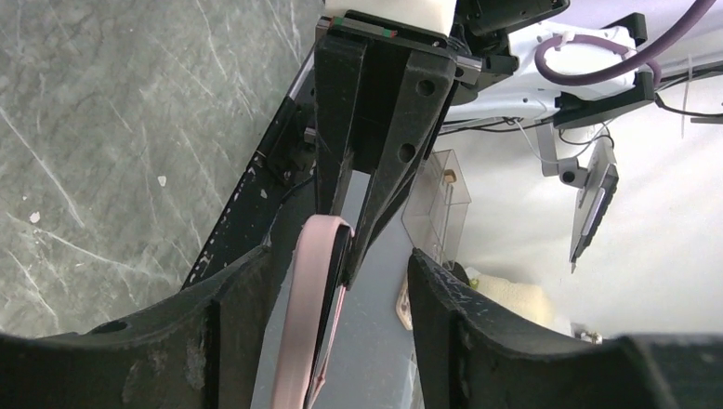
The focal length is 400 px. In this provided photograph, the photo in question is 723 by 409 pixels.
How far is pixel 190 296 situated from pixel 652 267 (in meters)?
1.723

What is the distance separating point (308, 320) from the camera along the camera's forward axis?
136mm

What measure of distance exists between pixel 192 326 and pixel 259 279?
0.161 ft

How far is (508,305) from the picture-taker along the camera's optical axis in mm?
1625

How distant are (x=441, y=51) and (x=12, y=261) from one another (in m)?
0.314

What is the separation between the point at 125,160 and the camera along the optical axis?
349 mm

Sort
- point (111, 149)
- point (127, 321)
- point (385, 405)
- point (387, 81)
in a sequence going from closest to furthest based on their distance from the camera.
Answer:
point (127, 321) < point (387, 81) < point (111, 149) < point (385, 405)

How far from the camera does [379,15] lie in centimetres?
18.1

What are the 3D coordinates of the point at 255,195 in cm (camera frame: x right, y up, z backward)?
(-12.6, 1.0, -47.4)

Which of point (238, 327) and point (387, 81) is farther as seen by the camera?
point (387, 81)

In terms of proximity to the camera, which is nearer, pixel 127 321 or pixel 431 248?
pixel 127 321

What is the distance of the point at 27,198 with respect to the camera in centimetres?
28.4

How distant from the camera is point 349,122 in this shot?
192mm

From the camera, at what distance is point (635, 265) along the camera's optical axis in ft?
4.741

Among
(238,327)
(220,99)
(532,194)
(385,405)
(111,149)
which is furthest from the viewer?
(532,194)

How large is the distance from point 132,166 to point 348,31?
0.883ft

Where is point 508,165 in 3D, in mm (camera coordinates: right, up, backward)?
(418, 110, -1145)

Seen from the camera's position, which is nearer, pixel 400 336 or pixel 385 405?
pixel 385 405

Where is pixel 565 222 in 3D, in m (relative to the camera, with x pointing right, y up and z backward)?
(0.677, -0.060, -1.336)

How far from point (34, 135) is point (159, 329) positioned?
31.1 centimetres

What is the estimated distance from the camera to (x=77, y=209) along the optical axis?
0.311 metres

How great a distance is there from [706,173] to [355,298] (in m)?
1.028

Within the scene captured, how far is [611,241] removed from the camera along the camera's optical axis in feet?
4.471
